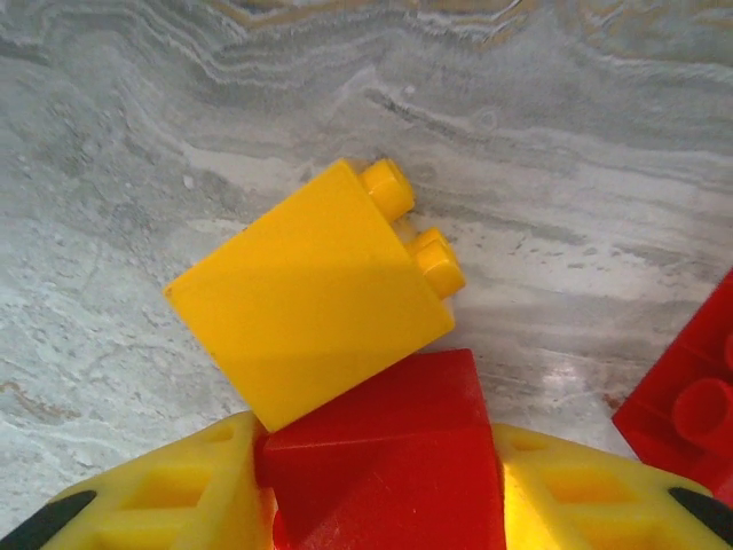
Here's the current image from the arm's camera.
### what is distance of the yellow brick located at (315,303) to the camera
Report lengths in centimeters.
about 7.0 centimeters

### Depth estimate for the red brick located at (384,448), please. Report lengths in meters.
about 0.073 meters

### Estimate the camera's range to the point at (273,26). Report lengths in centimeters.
about 9.2 centimeters

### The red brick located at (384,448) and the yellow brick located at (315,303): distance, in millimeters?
about 26 millimeters

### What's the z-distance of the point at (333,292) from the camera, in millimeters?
about 70 millimeters

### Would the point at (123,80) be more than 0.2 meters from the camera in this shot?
no

